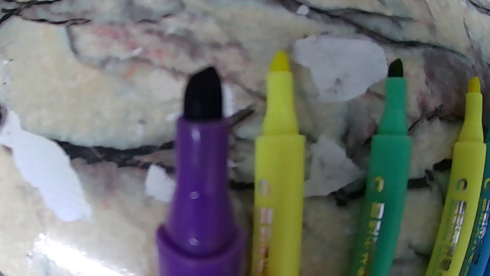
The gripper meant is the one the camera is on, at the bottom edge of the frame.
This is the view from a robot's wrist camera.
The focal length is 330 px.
(1) How far apart sideways are the gripper tips and the green pen at pixel (x=381, y=178), and in what direction?
Solution: right by 0.055 metres
(2) Gripper fingertips — closer to the lime pen at pixel (x=454, y=188) or the yellow pen at pixel (x=279, y=158)?
Solution: the yellow pen
(3) Please report the up or down distance, in the wrist camera image, between the gripper's pointing line and the green pen at pixel (x=381, y=178).
Solution: up by 0.021 metres
(4) The purple pen at pixel (x=201, y=198): does the gripper go up or down in its camera picture to point straight at it?
Solution: up
(5) In the direction the gripper is pointing, how far off is the green pen at pixel (x=381, y=178)?
Solution: 0.011 metres
(6) how far left or right do the fingers have to go to be in line with the purple pen at pixel (x=201, y=198)
Solution: left by 0.002 metres
